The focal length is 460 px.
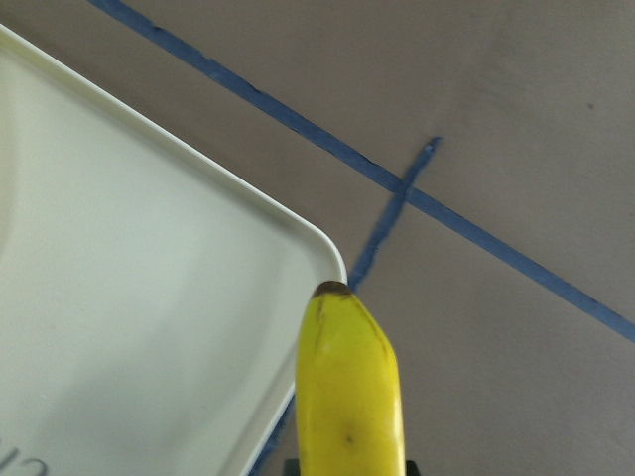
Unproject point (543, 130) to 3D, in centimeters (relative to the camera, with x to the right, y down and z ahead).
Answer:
(14.0, -6.9, 28.7)

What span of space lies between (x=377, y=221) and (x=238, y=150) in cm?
9.0

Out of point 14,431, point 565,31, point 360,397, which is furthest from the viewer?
point 565,31

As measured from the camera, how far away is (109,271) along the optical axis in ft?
0.82

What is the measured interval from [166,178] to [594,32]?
0.926ft

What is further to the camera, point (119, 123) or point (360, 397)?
point (119, 123)

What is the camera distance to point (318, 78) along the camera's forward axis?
270 millimetres

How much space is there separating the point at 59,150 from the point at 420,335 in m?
0.23

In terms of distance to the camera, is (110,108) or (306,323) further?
(110,108)

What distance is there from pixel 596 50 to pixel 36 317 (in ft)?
1.21

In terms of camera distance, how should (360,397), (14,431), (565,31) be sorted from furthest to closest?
(565,31)
(14,431)
(360,397)

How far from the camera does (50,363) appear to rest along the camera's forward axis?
0.24m

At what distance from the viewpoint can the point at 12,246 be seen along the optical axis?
0.804 ft

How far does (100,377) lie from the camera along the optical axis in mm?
248

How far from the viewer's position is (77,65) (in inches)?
9.98

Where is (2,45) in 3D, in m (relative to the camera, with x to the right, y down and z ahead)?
(-0.170, -0.106, 0.247)

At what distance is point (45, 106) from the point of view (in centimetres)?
24.9

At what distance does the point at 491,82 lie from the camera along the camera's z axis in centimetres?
28.4

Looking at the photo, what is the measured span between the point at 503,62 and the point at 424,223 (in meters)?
0.11

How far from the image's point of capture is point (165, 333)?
253 mm

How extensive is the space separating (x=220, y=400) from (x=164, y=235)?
9.6 cm

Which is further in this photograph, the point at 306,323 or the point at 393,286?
the point at 393,286

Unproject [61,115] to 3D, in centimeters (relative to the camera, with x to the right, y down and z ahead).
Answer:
(-14.0, -6.8, 25.0)
